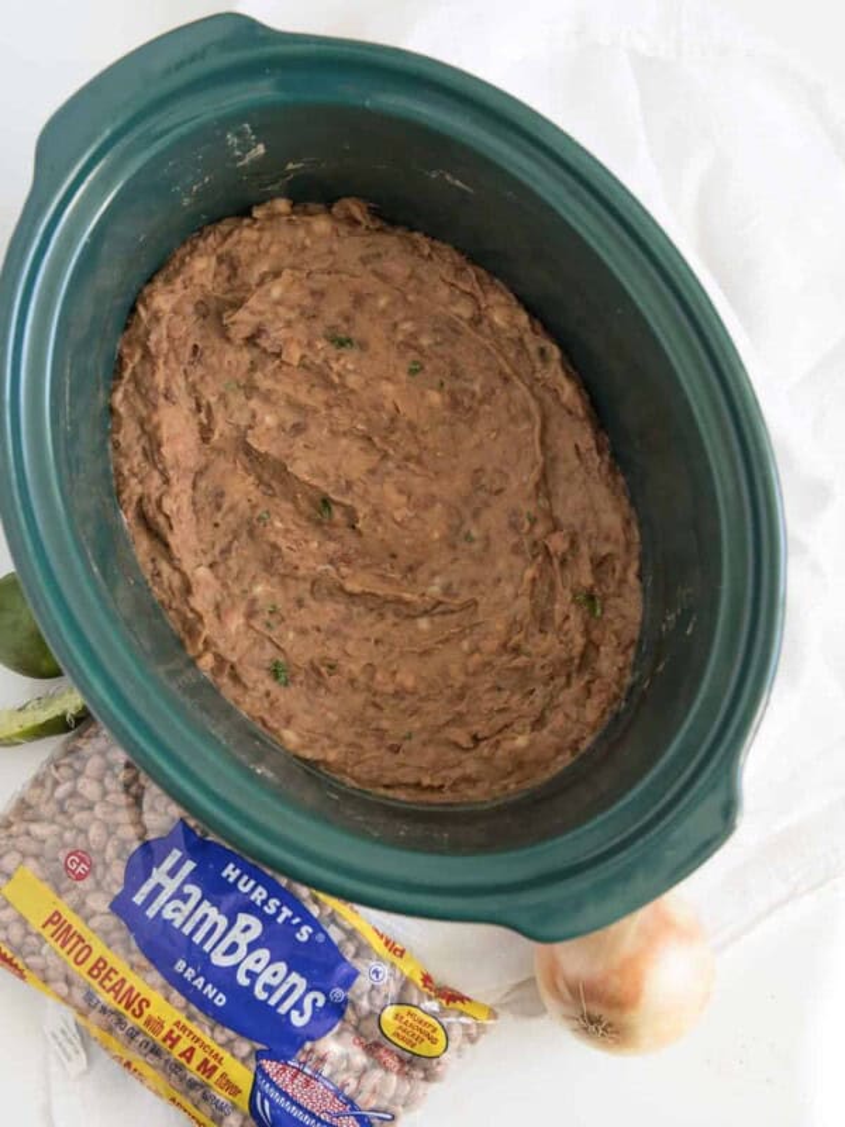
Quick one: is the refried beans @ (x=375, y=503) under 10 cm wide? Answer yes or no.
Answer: no
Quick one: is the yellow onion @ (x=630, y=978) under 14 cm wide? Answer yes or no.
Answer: yes
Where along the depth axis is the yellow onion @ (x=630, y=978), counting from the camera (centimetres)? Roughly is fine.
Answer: Roughly 83 cm from the viewpoint.
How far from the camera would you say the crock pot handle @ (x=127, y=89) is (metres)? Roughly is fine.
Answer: 0.71 m from the camera.
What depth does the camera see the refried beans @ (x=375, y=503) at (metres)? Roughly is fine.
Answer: Close to 0.79 m.
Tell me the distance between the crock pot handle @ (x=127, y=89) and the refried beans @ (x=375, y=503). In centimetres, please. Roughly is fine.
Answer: Around 19 cm.
